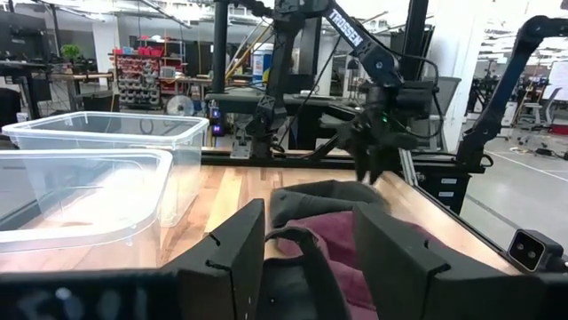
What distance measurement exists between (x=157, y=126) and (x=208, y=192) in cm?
14.9

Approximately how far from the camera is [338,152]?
820 mm

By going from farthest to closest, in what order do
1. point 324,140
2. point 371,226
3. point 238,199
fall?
point 324,140
point 238,199
point 371,226

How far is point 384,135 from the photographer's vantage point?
54.4 centimetres

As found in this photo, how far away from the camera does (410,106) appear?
1.809 ft

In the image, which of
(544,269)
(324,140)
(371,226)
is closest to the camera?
(371,226)

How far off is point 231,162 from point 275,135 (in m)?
0.138

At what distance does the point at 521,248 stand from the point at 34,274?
514 mm

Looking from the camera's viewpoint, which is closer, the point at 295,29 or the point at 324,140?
the point at 295,29

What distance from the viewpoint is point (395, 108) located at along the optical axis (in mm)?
559

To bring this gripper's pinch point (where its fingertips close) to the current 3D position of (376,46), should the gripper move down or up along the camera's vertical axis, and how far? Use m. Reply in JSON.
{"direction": "up", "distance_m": 0.243}

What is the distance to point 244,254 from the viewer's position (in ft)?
0.229

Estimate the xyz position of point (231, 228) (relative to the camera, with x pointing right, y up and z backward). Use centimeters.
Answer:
(-1.5, -1.8, -7.9)

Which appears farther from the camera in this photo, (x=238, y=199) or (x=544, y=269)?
(x=238, y=199)

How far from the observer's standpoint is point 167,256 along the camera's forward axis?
1.171ft

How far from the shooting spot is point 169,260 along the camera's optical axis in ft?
1.147

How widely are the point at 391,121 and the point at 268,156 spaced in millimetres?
313

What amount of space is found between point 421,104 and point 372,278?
0.533 meters

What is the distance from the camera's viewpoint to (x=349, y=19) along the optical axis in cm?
57.3

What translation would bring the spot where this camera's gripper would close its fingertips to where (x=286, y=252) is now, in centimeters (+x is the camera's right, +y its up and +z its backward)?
(-1.0, -9.8, -26.7)

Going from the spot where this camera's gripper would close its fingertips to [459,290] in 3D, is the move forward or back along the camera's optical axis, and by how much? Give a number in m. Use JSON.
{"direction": "back", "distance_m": 0.057}

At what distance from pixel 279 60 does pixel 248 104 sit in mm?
283

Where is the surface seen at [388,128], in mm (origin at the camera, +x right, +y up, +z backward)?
(193, 66, -545)

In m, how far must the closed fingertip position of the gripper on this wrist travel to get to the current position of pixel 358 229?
0.018

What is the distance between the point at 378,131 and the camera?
550 millimetres

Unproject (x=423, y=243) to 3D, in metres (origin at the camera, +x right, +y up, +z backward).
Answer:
(0.035, -0.020, -0.073)

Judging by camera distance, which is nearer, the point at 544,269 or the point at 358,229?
the point at 358,229
